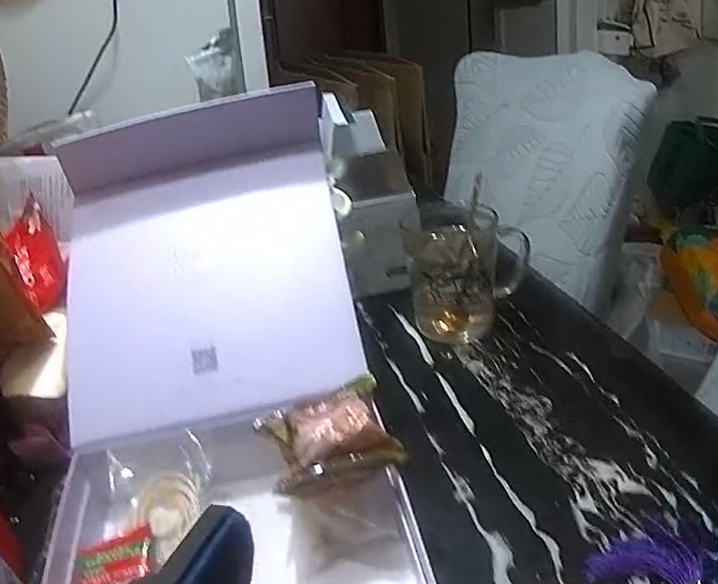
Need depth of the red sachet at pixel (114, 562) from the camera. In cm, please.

About 33.3 cm.

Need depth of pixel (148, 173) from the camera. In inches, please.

19.6 in.

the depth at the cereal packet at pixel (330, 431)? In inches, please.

Close to 13.2 in.

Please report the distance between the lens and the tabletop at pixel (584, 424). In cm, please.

Depth: 42.9 cm.

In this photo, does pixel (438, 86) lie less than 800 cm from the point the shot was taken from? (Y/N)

Y

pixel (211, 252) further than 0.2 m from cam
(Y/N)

Y

